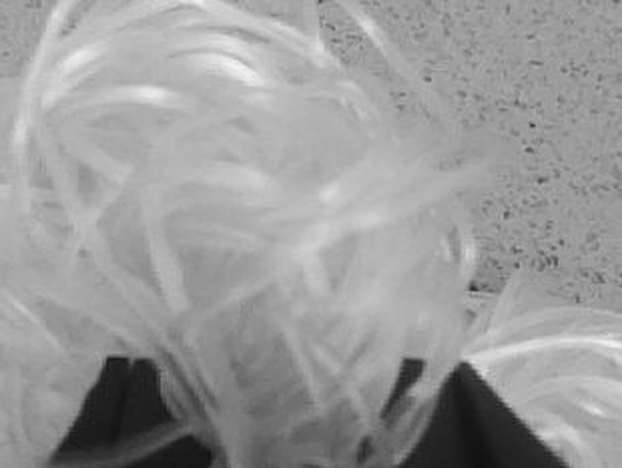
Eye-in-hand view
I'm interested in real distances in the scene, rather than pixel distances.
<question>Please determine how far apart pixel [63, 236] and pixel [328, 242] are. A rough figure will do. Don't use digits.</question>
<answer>Three centimetres.</answer>
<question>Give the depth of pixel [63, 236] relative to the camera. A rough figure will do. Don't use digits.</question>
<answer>Twelve centimetres.</answer>
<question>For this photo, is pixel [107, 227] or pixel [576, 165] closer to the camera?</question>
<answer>Pixel [107, 227].</answer>
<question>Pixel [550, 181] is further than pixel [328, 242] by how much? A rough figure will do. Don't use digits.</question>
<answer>Sixteen centimetres.</answer>
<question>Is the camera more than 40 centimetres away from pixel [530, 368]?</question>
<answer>No.</answer>
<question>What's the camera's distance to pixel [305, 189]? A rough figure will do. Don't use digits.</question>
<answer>Eleven centimetres.</answer>
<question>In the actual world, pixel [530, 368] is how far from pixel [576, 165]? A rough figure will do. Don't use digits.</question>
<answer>Ten centimetres.</answer>
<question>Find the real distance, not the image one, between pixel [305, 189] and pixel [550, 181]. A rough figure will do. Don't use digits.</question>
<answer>Seventeen centimetres.</answer>
